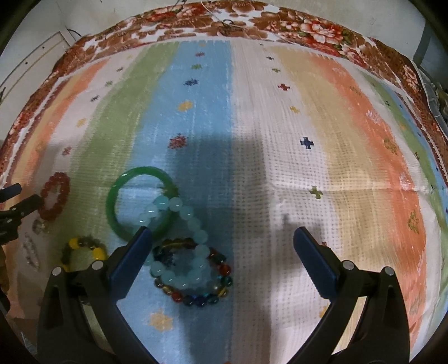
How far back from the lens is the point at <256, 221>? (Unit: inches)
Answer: 5.5 in.
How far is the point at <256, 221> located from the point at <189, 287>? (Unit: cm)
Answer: 7.8 cm.
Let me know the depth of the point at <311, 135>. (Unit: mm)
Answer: 182 mm.
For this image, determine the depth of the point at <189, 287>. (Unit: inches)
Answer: 4.6 in.
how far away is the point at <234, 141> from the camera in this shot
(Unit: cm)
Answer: 17.7 cm.
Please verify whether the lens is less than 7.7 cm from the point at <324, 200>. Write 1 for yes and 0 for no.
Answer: 0
